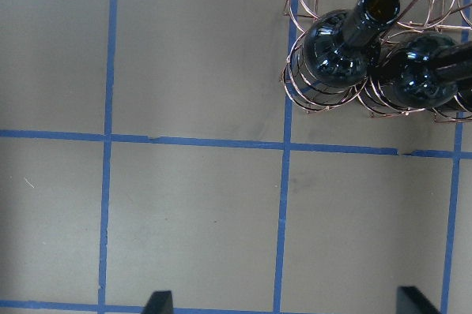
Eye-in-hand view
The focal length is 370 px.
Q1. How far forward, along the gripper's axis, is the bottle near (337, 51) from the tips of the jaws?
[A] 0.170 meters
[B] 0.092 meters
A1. A

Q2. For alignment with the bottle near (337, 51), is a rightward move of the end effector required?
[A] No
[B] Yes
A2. B

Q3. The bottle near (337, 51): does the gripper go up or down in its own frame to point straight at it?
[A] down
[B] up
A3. B

